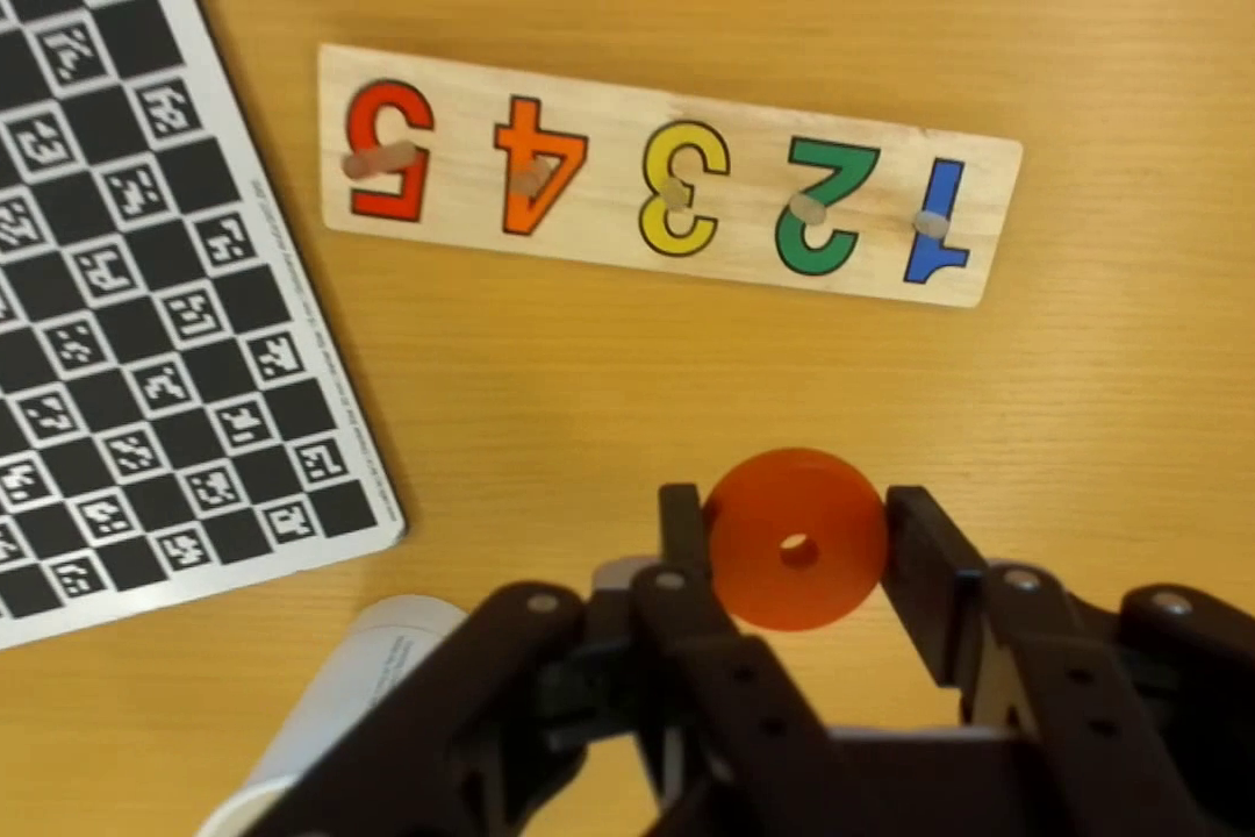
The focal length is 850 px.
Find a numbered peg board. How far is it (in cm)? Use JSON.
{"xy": [602, 151], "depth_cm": 26.1}
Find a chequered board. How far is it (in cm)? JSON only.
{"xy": [105, 348], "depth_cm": 28.1}
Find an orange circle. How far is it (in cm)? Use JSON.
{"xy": [791, 493], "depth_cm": 15.8}
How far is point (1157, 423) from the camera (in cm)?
31.6
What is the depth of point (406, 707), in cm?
9.7
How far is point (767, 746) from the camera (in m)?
0.09
